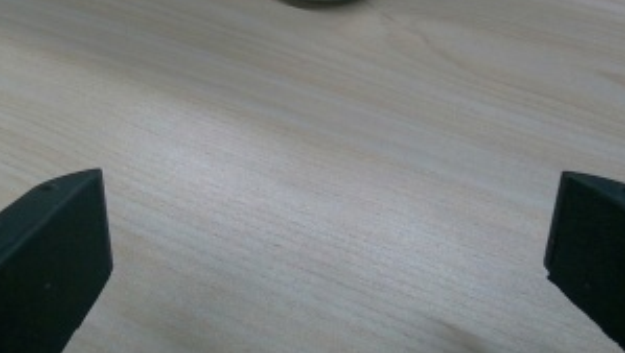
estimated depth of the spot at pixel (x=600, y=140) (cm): 19.4
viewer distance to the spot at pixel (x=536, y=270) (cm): 16.2
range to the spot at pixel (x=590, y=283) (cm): 8.8
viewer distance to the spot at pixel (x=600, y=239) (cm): 8.4
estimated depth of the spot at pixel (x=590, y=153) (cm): 19.0
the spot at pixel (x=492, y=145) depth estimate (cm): 19.1
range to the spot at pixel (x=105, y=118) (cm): 19.2
